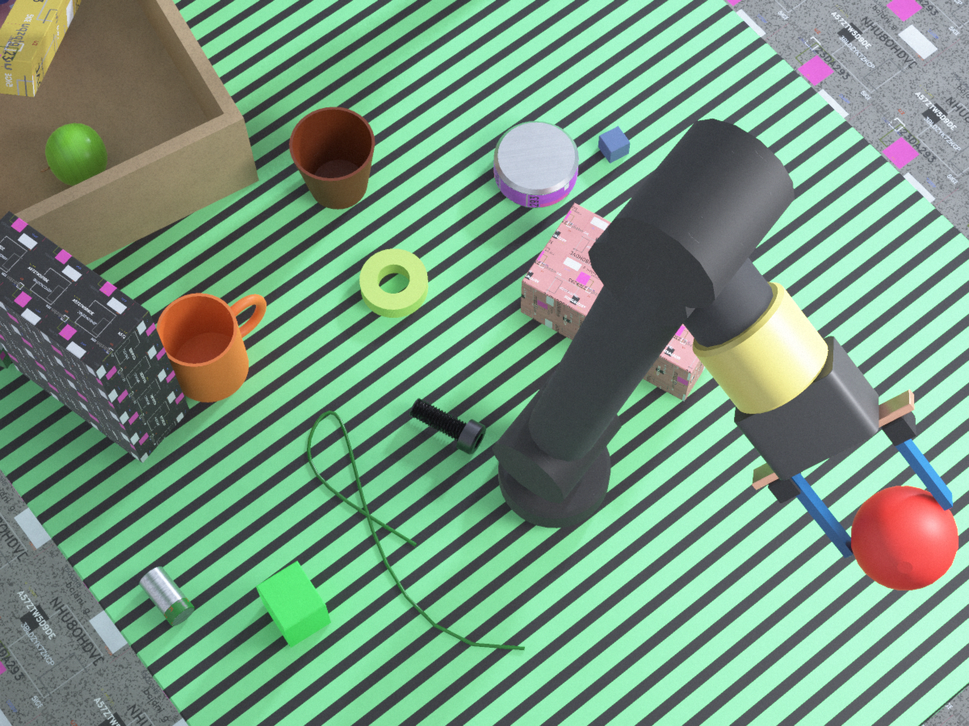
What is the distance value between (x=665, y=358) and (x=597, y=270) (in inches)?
18.95

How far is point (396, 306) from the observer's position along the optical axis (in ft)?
5.76

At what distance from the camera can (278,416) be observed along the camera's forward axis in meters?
1.73

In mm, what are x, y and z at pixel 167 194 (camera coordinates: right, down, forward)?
(-309, -164, 1766)

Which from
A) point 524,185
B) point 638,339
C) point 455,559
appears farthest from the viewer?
point 524,185

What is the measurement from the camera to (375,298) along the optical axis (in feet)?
5.77

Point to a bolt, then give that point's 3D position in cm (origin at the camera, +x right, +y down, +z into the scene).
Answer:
(450,426), at (-3.2, 6.0, 170.2)

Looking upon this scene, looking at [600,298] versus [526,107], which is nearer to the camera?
[600,298]

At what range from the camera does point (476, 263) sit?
1794mm

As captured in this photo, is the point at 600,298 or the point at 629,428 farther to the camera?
the point at 629,428

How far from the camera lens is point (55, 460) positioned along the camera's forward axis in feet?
5.62

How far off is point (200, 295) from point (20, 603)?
1.05m

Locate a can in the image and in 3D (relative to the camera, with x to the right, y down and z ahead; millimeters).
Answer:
[535, 164], at (51, -198, 1799)

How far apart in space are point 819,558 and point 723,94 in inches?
19.87

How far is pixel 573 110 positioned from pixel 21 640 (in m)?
1.20

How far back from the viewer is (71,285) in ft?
5.05

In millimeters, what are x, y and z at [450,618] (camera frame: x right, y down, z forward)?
(-31, 233, 1648)

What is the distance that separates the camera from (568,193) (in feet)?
5.96

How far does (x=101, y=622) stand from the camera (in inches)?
100.64
